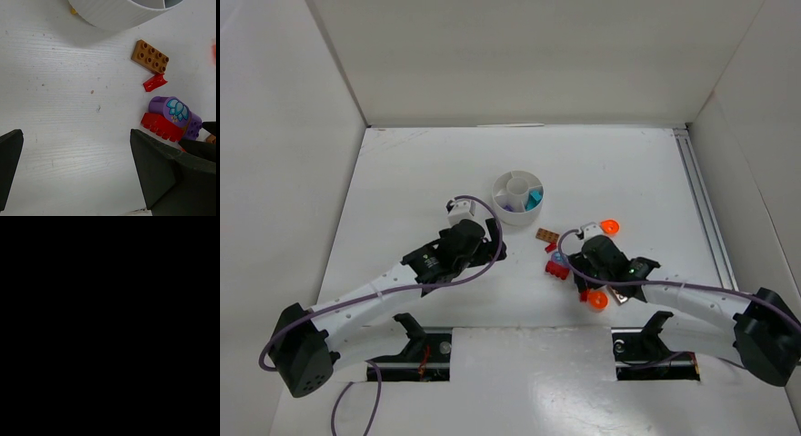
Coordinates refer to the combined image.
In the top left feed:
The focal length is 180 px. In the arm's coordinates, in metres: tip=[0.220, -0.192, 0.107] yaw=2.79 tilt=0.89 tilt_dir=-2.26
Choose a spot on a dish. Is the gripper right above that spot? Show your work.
Dish: pixel (118, 14)
Spot straight below the gripper: (49, 121)
Gap right in the image ≈ 0.056 m
Gap up in the image ≈ 0.115 m
Image right, in the arm's axes = (cos(yaw), sin(yaw)) = (cos(2.79), sin(2.79)) = (-0.939, 0.344)
Image up, in the arm's axes = (-sin(yaw), cos(yaw)) = (-0.344, -0.939)
Move = gap right · image right + gap up · image up = 0.056 · (-0.939, 0.344) + 0.115 · (-0.344, -0.939) = (-0.092, -0.089) m
Goal = tip + move = (0.220, -0.192) + (-0.092, -0.089) = (0.128, -0.281) m
Length of the move = √((-0.092)² + (-0.089)²) = 0.128 m
Lined up (within 0.02 m)? 0.128 ≥ 0.02, so no
